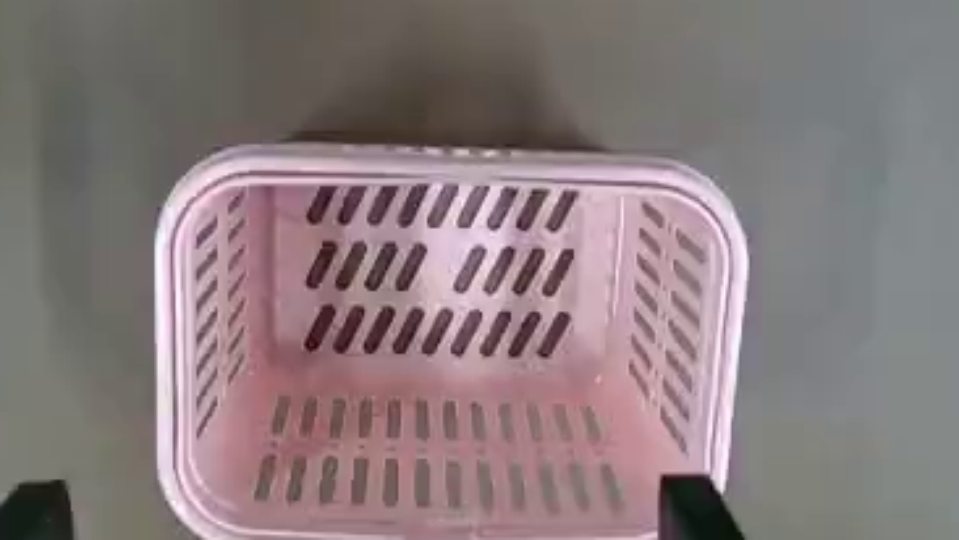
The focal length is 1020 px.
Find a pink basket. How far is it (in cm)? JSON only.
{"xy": [436, 352], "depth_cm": 63.7}
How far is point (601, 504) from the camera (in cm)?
52.3
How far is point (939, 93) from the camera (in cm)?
61.0
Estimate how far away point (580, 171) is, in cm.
46.6
